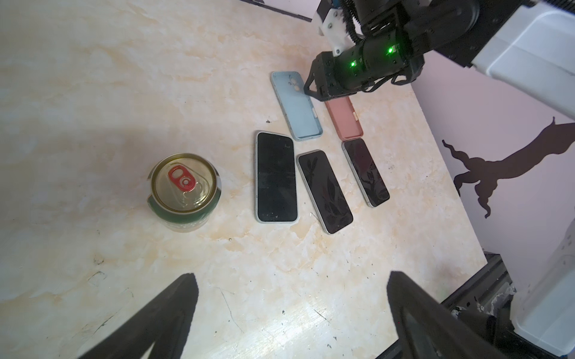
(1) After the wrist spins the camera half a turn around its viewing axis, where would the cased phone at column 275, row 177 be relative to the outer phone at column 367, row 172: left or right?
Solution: right
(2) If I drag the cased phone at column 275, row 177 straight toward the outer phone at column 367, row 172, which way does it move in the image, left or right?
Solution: right
